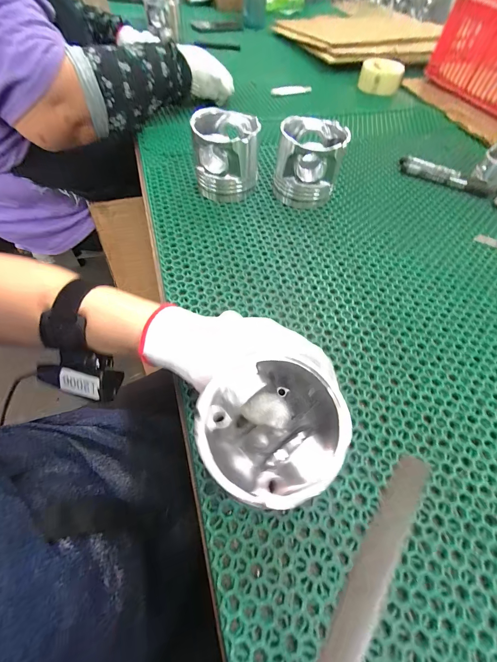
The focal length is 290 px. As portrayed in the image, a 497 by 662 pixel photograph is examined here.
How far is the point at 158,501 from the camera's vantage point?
43.4 centimetres

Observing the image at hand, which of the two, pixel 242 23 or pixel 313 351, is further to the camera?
pixel 242 23

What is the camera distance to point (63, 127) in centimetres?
45.9

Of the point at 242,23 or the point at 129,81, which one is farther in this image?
the point at 242,23

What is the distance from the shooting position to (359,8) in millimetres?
1279

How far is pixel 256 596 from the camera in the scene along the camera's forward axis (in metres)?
0.198

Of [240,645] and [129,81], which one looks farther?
[129,81]

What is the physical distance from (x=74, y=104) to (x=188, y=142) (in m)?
0.169

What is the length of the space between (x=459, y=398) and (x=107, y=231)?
0.772 m

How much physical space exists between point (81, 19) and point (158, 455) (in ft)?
3.078

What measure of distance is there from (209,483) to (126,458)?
0.236 meters

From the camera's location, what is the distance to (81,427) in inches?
15.82

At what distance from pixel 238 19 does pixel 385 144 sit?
87.7cm

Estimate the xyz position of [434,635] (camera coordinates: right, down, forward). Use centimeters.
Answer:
(12.4, 20.4, 19.1)

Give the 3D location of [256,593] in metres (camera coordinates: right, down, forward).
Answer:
(0.005, 0.183, 0.199)

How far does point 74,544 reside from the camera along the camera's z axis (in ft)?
0.873

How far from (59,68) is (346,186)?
439mm

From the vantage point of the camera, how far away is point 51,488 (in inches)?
11.71

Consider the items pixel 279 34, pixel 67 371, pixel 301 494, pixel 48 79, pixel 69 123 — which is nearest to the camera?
pixel 301 494

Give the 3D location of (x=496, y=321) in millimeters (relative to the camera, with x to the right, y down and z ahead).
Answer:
(290, -11, 335)

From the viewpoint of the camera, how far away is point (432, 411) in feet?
0.898

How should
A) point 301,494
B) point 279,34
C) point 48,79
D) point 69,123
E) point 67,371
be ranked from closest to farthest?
point 301,494, point 67,371, point 48,79, point 69,123, point 279,34

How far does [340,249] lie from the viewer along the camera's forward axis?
1.289 feet
